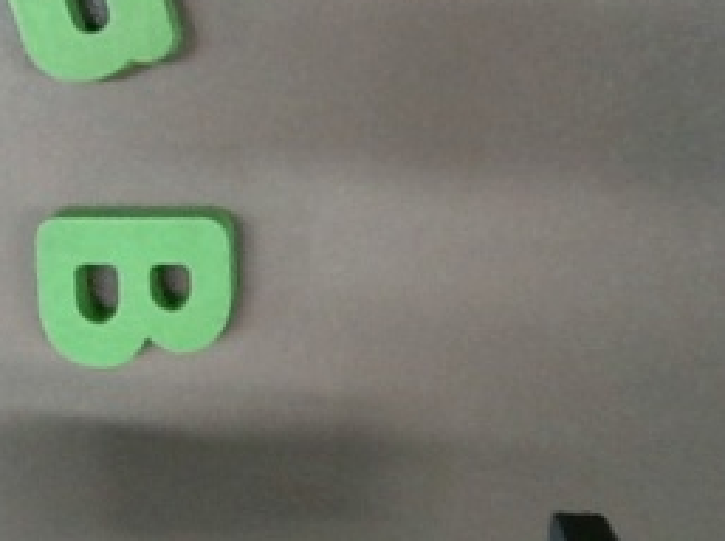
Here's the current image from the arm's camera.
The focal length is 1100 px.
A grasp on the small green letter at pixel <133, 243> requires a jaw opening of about 0.032 meters.
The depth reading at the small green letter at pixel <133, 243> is 0.173 meters.
